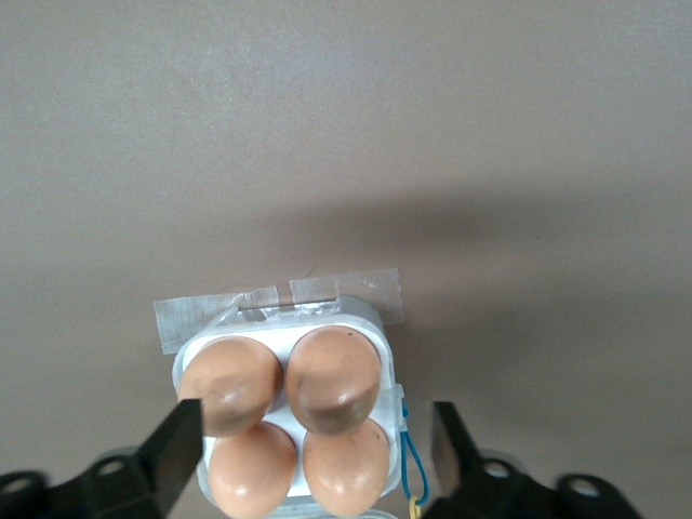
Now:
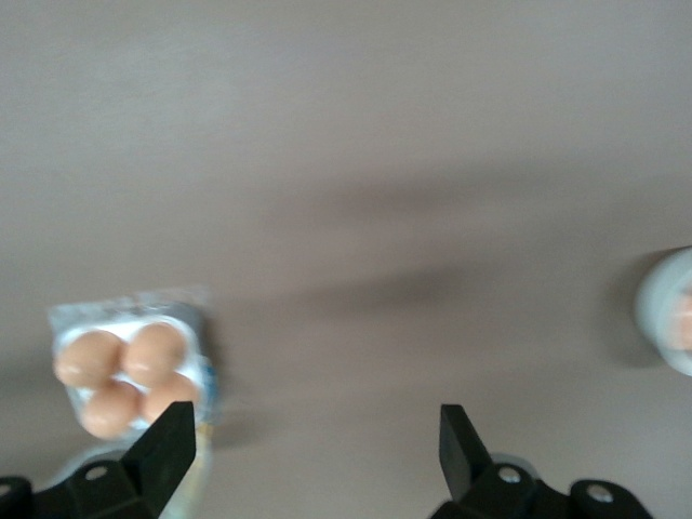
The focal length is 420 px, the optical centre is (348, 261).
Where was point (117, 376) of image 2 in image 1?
[269, 416]
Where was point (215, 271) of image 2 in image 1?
[417, 248]
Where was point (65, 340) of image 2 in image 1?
[188, 353]
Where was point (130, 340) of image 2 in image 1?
[292, 354]
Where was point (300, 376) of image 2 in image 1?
[528, 422]
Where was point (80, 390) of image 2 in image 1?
[209, 438]
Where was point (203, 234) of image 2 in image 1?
[405, 185]
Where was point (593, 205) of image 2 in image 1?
out of view
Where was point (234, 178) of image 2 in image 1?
[465, 91]
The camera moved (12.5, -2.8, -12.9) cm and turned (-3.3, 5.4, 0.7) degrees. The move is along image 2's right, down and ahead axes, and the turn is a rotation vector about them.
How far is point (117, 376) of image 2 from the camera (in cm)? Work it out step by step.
Same point in image 1: (269, 416)
Lens distortion: small
Without the rotation = (269, 416) rotated by (3.3, -5.4, -0.7) degrees = (231, 393)
Disparity in x = 231 - 117 = 114 px
Pixels from centre = 231 - 348 = -117 px
Depth = (focal length · move right - pixels from centre · move ahead) / disparity = (420 · 12.5 - (-117) · (-12.9)) / 114 = (5250 - 1509.3) / 114 = 3740.7 / 114 = 32.8 cm
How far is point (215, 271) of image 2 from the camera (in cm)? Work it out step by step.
Same point in image 1: (417, 248)
Lens distortion: small
Without the rotation = (417, 248) rotated by (3.3, -5.4, -0.7) degrees = (377, 223)
Disparity in x = 377 - 215 = 162 px
Pixels from centre = 377 - 348 = 29 px
Depth = (focal length · move right - pixels from centre · move ahead) / disparity = (420 · 12.5 - 29 · (-12.9)) / 162 = (5250 - (-374.1)) / 162 = 5624.1 / 162 = 34.7 cm
